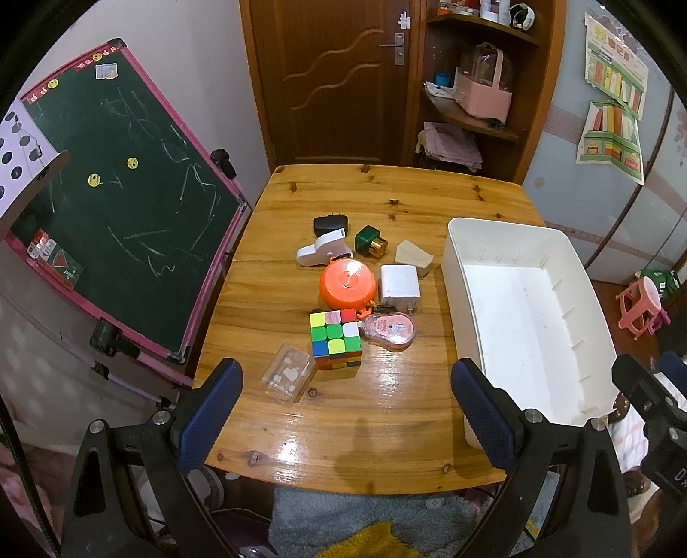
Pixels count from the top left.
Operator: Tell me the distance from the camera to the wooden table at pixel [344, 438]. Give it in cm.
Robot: 27.5
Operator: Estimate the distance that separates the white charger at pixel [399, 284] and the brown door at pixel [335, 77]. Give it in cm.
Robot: 131.0
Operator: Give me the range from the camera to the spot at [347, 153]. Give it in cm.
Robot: 146.4
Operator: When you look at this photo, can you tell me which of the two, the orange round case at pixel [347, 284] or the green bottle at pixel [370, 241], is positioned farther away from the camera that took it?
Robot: green bottle
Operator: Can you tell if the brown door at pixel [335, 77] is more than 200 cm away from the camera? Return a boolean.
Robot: False
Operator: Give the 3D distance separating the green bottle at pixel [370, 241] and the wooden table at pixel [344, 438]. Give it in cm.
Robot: 28.3
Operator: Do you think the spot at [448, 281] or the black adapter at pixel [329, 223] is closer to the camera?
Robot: spot at [448, 281]
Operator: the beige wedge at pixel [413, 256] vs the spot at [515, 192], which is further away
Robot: spot at [515, 192]
